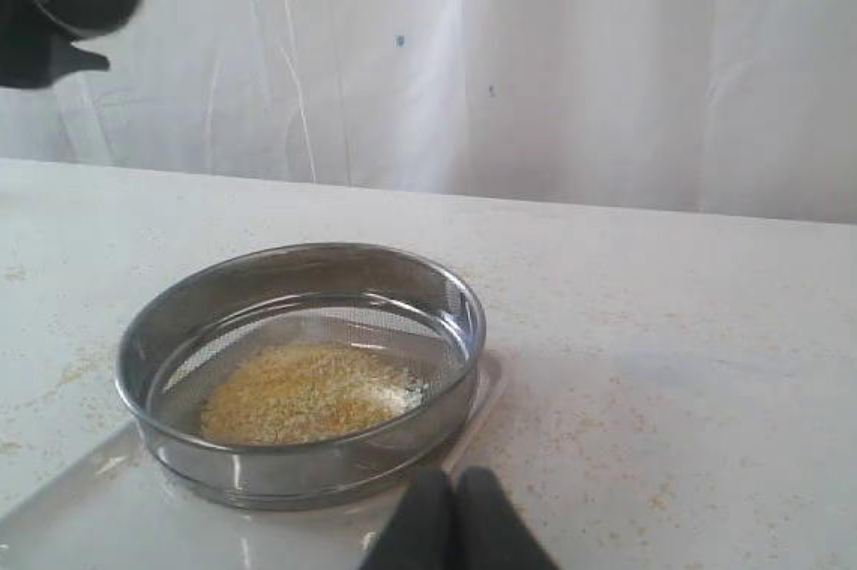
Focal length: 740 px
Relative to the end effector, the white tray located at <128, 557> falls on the left.
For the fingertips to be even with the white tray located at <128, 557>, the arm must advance 0.193 metres.
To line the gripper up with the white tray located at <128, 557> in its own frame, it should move 0.146 metres left and 0.150 metres down.
